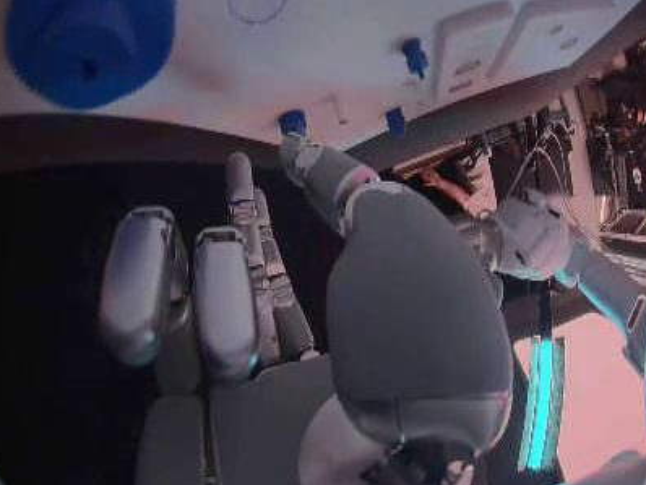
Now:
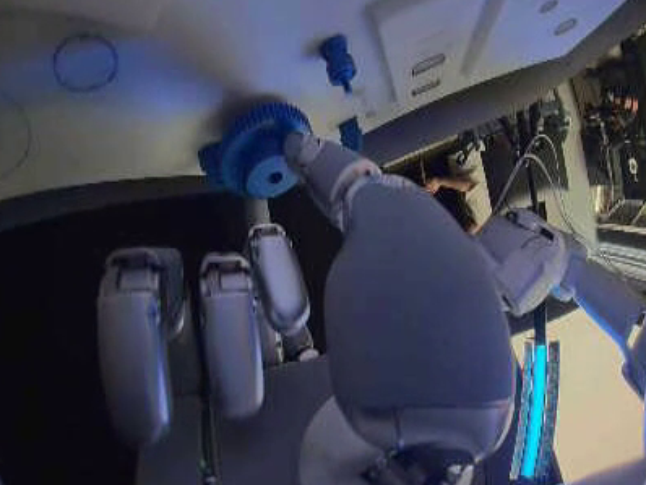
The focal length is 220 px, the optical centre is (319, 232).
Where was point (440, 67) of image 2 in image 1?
[474, 71]
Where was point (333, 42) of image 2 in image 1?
[411, 44]
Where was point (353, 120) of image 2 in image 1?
[397, 110]
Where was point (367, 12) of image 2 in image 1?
[439, 25]
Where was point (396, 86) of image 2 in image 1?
[441, 83]
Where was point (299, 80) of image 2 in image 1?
[379, 67]
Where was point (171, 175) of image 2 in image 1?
[246, 137]
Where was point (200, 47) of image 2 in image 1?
[335, 23]
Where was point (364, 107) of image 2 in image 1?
[409, 99]
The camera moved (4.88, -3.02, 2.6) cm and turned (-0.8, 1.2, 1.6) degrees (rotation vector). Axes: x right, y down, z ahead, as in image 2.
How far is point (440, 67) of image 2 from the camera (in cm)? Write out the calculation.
Match in image 1: (474, 71)
Lens distortion: too large to triangulate
Depth by eye: about 12.6 cm
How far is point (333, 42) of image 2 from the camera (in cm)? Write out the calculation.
Match in image 1: (411, 44)
Lens distortion: too large to triangulate
Depth by eye: about 9.0 cm
